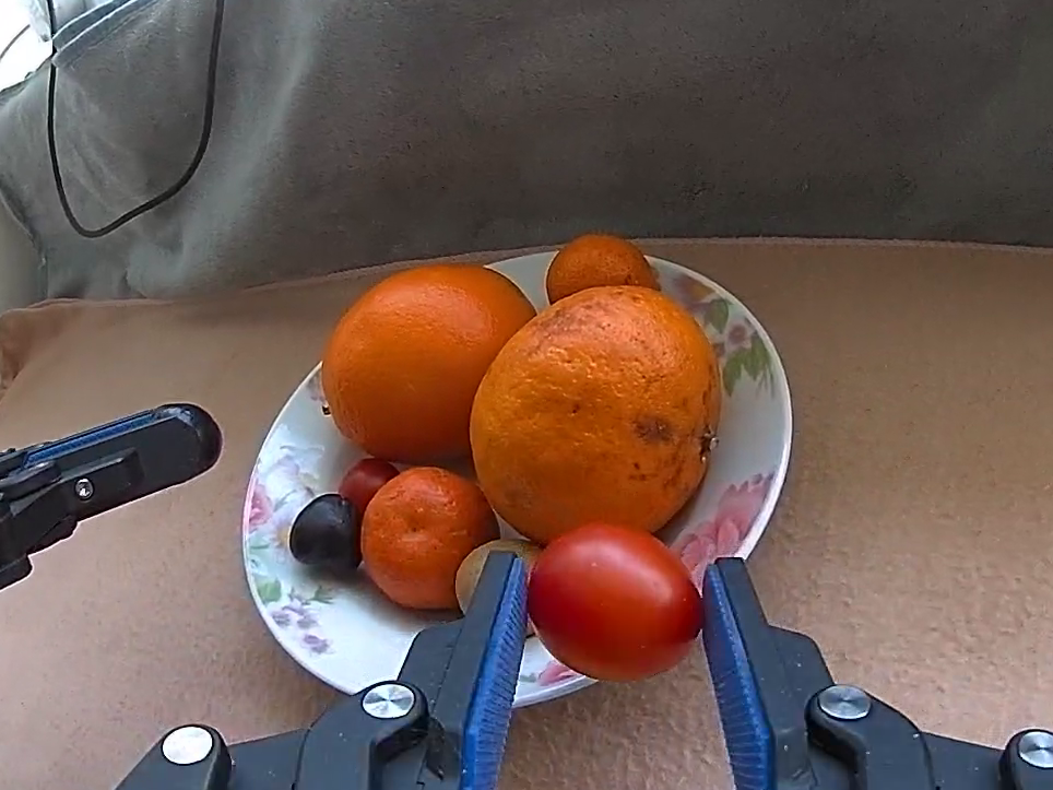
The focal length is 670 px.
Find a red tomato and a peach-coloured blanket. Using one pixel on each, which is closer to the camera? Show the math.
Red tomato: pixel (614, 602), depth ≈ 11.2 cm
Peach-coloured blanket: pixel (1040, 534), depth ≈ 16.3 cm
Comparison: 11.2 < 16.3
Closer: red tomato
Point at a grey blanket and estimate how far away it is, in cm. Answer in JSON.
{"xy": [767, 43], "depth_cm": 19.7}
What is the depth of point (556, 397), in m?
0.150
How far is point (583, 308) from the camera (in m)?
0.160
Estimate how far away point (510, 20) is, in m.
0.204
